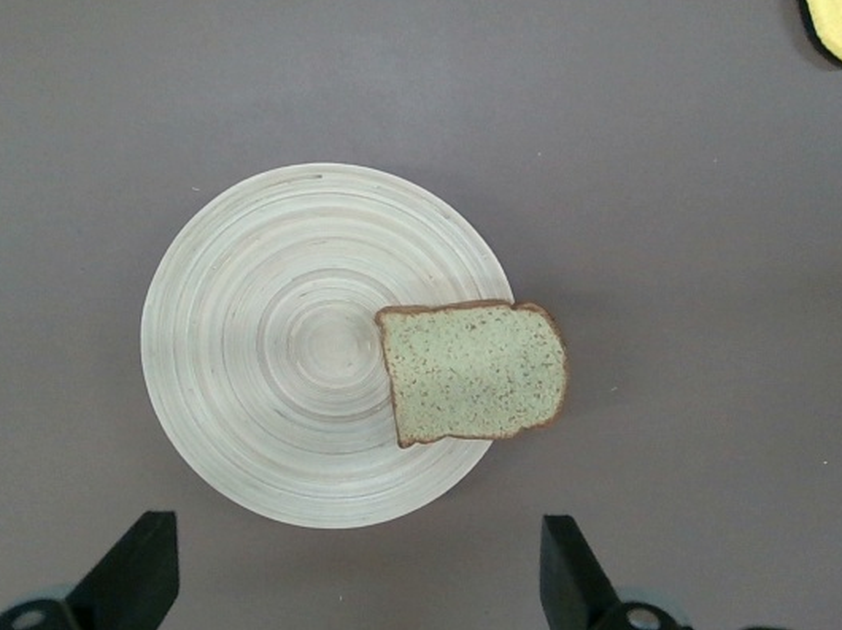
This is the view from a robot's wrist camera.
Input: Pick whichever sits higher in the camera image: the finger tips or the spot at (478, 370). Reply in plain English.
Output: In the camera image, the spot at (478, 370) appears higher than the finger tips.
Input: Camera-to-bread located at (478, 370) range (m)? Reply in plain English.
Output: Depth: 0.478m.
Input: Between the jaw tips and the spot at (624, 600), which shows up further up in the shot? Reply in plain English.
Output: In the shot, the jaw tips appear further up.
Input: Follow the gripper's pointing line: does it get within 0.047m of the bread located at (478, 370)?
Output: Nope
